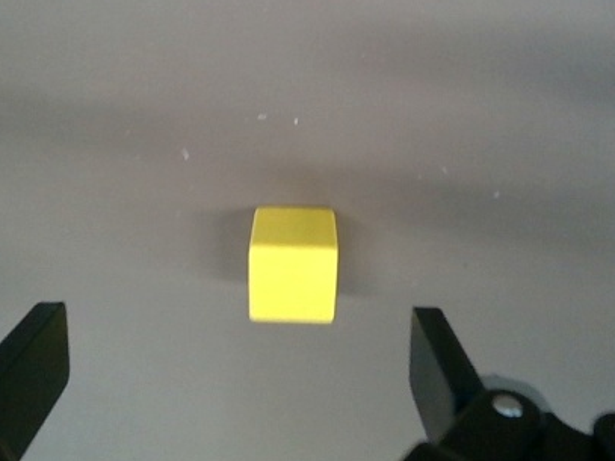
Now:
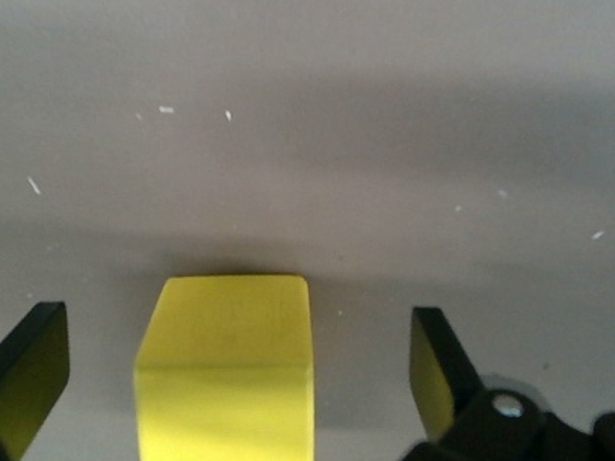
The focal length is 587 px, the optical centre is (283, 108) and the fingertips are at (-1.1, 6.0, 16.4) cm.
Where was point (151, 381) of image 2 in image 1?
[261, 256]
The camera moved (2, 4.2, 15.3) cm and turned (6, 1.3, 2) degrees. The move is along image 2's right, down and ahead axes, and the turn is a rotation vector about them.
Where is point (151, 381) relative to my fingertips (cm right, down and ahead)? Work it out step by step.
In image 1: (261, 256)
Lens distortion: small
Corrected for the turn = (261, 256) rotated by (-6, -1.3, -2) degrees = (253, 325)
Parallax in x = 253 - 151 = 102 px
Pixels from centre = 253 - 283 = -30 px
Depth = (focal length * move right - pixels from centre * move ahead) / parallax = (587 * 2 - (-30) * 15.3) / 102 = (1174 - (-459)) / 102 = 1633 / 102 = 16.0 cm
Right of the camera = (x - centre x) * depth / focal length = (151 - 283) * 16.0 / 587 = -3.6 cm
Down from the camera = (y - centre y) * depth / focal length = (381 - 108) * 16.0 / 587 = 7.4 cm
From the fingertips = (right, down, depth) - fingertips = (-3.6, 7.4, 16.0) - (-1.1, 6.0, 16.4) = (-2.5, 1.4, -0.4) cm
Is that point where the fingertips would close? maybe
